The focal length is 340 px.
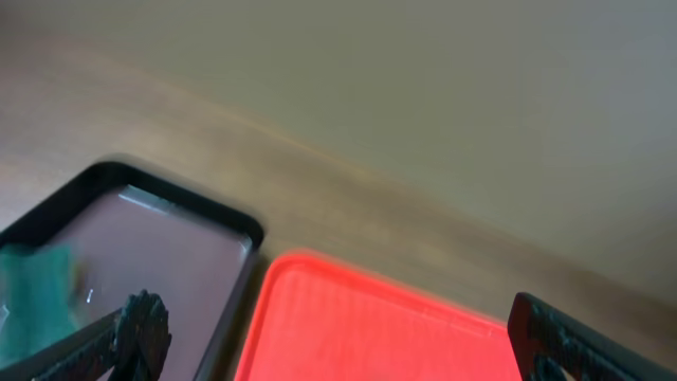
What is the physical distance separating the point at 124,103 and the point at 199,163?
149mm

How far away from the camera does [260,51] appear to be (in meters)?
0.53

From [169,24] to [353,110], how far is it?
0.31 meters

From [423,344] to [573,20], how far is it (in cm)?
47.0

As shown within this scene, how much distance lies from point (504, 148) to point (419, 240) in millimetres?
220

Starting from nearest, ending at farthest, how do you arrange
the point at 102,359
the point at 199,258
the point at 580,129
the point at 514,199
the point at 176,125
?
1. the point at 102,359
2. the point at 199,258
3. the point at 176,125
4. the point at 580,129
5. the point at 514,199

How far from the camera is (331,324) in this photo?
1.209 feet

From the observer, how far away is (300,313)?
363 millimetres

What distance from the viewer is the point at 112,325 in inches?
2.93

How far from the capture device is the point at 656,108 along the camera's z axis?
52.1 cm

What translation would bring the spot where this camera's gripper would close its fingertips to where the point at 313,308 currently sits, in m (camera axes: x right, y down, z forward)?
(-0.027, 0.093, 0.278)

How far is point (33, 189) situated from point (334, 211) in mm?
346

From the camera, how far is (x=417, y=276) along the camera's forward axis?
485 millimetres

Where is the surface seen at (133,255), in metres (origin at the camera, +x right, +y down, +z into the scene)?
(-0.200, 0.062, 0.331)

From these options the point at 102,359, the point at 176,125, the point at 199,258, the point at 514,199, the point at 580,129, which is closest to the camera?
the point at 102,359

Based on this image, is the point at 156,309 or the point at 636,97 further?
the point at 636,97

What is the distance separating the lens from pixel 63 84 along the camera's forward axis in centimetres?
46.2

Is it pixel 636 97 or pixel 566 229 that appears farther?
pixel 566 229

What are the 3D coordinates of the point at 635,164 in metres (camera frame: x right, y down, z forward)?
(0.505, -0.046, 0.580)

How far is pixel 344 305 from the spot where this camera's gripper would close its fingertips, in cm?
31.3

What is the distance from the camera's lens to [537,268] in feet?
2.10

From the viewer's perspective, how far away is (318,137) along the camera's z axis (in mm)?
605

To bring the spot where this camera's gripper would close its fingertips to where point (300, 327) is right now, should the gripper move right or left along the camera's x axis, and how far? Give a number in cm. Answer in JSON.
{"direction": "left", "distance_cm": 3.9}

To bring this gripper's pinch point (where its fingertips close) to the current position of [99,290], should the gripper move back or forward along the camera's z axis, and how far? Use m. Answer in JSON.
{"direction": "forward", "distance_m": 0.201}

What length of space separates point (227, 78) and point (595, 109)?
0.58 meters

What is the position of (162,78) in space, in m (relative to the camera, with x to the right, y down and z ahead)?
(-0.294, -0.187, 0.566)

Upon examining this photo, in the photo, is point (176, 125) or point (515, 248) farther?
point (515, 248)
